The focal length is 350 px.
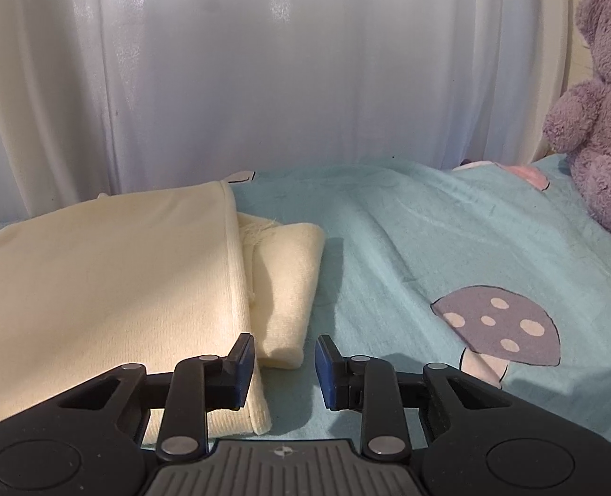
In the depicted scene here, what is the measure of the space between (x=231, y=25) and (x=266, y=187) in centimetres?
21.4

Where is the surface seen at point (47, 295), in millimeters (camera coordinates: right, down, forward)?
(-208, 37, 228)

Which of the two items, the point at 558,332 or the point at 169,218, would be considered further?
the point at 169,218

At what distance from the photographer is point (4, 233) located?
30.1cm

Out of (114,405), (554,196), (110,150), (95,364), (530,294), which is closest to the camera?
(114,405)

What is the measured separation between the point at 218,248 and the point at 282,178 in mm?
154

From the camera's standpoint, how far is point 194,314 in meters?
0.208

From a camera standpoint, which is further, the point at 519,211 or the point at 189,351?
the point at 519,211

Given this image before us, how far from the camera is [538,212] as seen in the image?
0.280 m

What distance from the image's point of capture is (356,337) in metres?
0.211

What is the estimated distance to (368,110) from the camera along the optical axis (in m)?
0.472

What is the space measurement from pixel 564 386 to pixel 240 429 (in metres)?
0.185

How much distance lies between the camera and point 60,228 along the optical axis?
1.006ft

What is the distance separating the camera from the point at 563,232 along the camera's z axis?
25.8cm

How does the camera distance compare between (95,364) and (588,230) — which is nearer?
(95,364)

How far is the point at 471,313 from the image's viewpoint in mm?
218

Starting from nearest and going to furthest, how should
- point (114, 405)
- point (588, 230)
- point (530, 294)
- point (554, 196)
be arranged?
point (114, 405) < point (530, 294) < point (588, 230) < point (554, 196)

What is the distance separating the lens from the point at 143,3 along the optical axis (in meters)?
0.311

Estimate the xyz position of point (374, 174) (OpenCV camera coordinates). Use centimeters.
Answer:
(7.4, -7.8, 36.8)

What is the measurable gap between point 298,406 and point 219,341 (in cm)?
5.7

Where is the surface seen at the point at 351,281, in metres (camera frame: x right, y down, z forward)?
(0.033, 0.024, 0.249)

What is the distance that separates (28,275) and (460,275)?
369 mm

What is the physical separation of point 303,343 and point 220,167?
1.145 ft
